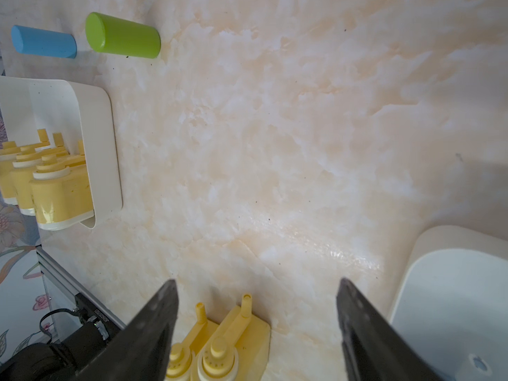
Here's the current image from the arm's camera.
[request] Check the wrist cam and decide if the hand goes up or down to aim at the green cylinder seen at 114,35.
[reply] Up
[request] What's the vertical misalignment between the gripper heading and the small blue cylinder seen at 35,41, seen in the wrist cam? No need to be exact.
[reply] Up 8 centimetres
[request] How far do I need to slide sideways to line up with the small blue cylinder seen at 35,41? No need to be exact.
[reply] Left 27 centimetres
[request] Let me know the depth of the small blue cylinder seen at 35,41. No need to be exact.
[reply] 28 centimetres
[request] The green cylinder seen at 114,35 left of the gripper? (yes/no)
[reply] Yes
